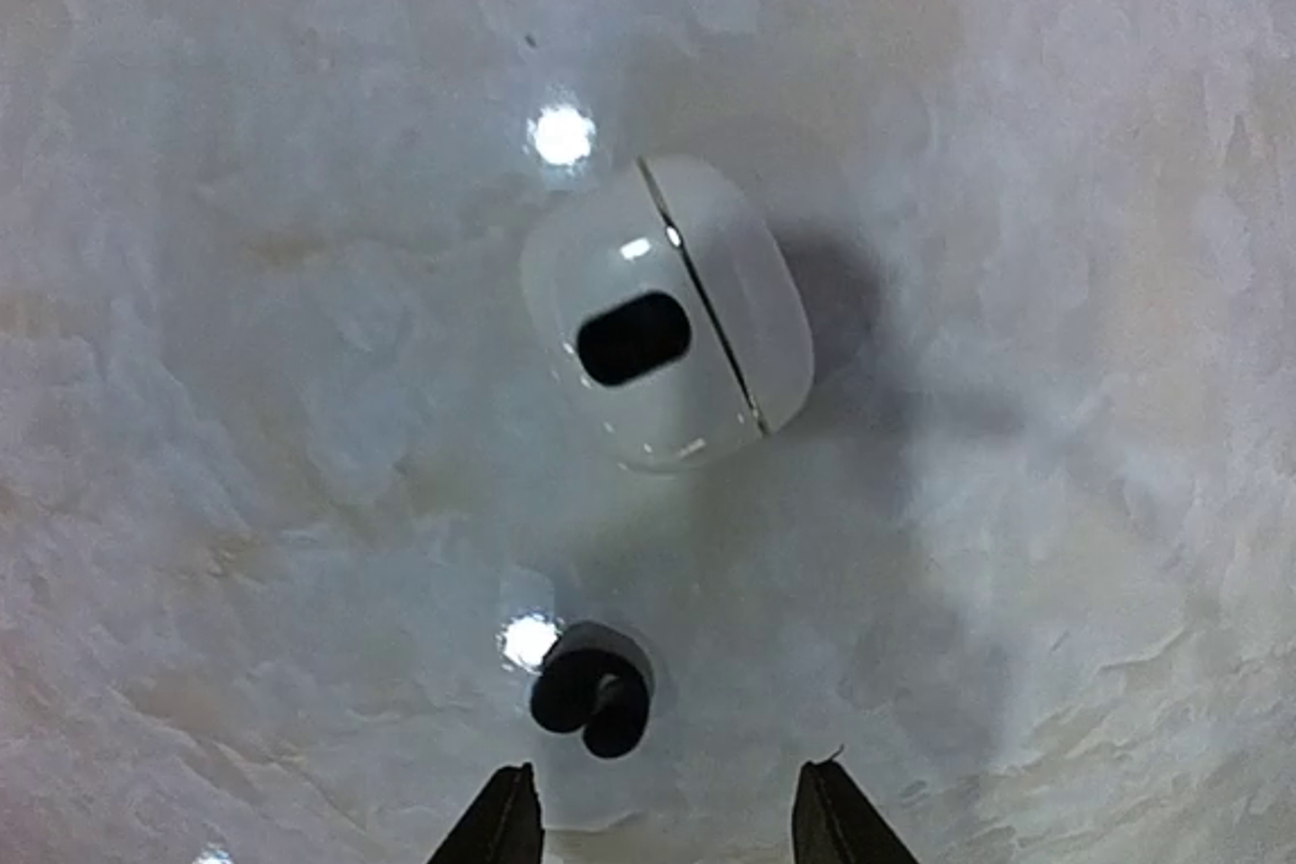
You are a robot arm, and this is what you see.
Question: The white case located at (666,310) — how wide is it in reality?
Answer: ~4.4cm

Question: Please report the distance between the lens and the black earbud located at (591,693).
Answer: ~15.8cm

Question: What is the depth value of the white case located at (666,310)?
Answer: ~12.4cm

